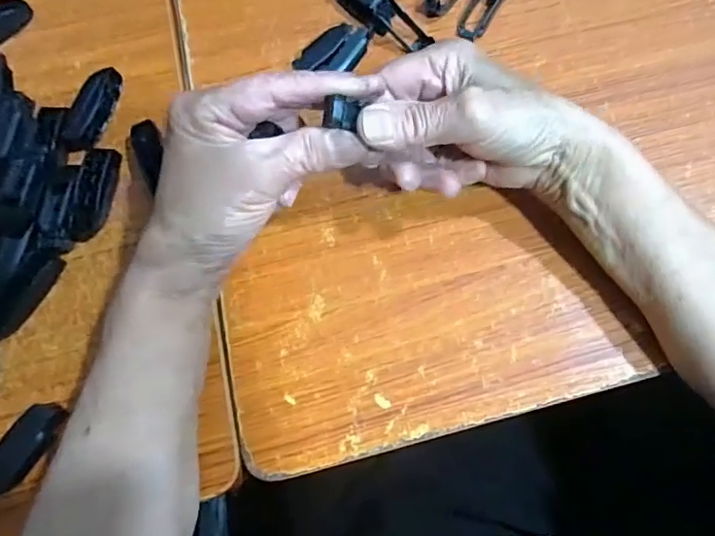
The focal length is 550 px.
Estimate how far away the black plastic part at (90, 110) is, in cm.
36.4
